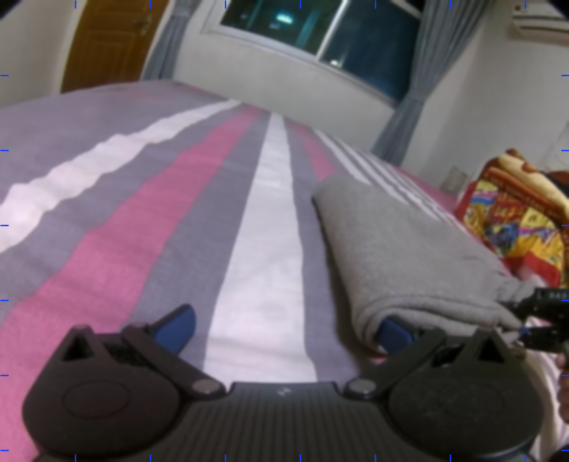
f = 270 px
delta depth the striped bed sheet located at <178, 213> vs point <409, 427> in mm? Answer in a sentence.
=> The depth of the striped bed sheet located at <178, 213> exceeds that of point <409, 427> by 167 millimeters.
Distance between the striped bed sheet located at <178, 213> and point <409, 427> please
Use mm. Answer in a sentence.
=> The distance separating the striped bed sheet located at <178, 213> and point <409, 427> is roughly 218 millimeters.
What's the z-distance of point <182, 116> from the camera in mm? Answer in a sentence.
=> In camera coordinates, point <182, 116> has a depth of 497 millimeters.
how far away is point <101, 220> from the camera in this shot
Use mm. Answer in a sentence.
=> The range from the camera to point <101, 220> is 164 millimeters.
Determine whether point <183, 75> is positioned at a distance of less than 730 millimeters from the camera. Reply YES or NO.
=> NO.
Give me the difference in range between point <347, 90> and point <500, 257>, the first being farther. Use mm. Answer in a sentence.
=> Behind point <500, 257>, at a greater camera distance, sits point <347, 90>, by 998 millimeters.
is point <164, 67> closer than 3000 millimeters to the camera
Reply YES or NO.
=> YES.
